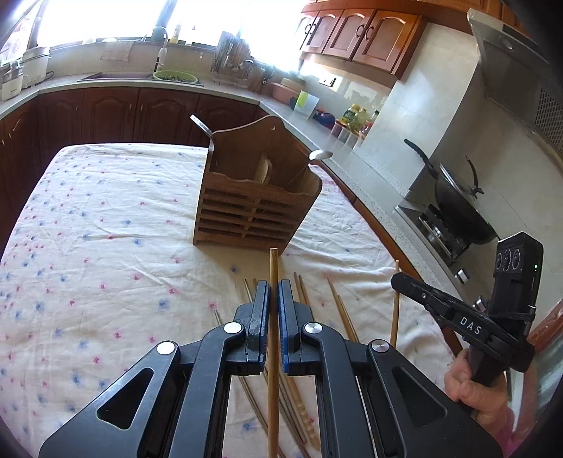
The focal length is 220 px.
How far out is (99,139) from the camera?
2.913ft

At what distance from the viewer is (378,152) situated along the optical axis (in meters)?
0.855

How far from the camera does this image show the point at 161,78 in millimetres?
943

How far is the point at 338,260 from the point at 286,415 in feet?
0.929

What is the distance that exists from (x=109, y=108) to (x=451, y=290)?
63.48 inches

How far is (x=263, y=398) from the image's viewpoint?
0.177 meters

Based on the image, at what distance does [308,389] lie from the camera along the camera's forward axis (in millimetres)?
198

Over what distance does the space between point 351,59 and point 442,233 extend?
3.245 ft

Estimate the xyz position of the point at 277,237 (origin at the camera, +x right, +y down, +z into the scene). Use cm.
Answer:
(1.0, 0.9, 31.7)

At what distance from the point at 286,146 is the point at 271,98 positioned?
142.8cm

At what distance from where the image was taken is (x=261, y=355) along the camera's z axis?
64 mm

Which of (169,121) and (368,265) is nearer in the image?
(368,265)

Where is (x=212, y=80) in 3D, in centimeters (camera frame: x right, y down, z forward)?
(-42.4, -109.5, 126.8)

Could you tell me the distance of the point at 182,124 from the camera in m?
1.082

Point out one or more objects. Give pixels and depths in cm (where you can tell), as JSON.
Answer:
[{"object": "wok", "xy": [457, 200]}, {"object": "white floral cloth", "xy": [105, 229], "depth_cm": 24.3}, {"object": "wooden chopstick", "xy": [272, 267], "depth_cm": 13.7}, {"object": "slatted wooden utensil holder", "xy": [256, 211], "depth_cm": 27.9}]

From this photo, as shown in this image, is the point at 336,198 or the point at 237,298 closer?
the point at 237,298

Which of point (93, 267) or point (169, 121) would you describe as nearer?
point (93, 267)

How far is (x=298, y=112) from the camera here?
1.195m
